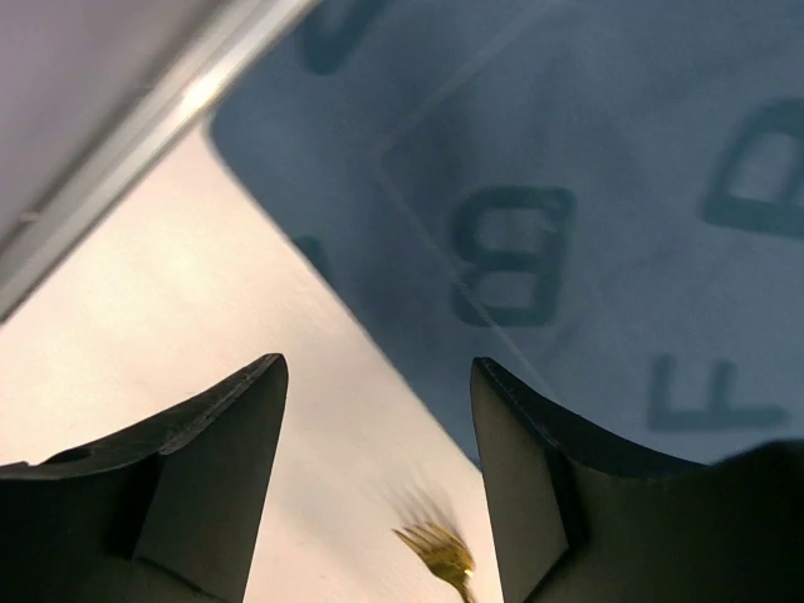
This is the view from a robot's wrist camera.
**How far to go forward till I'm level with the blue cloth at (554,189), in inches? No need to be exact.**
3 inches.

**Find the left/right offset of the gold fork at (440,547) relative to the tips of the gripper. Use inches. No need to be exact.**
Right: 1 inch.

**Is the blue cloth at (554,189) sitting left or right of the fingertips?**
Right.

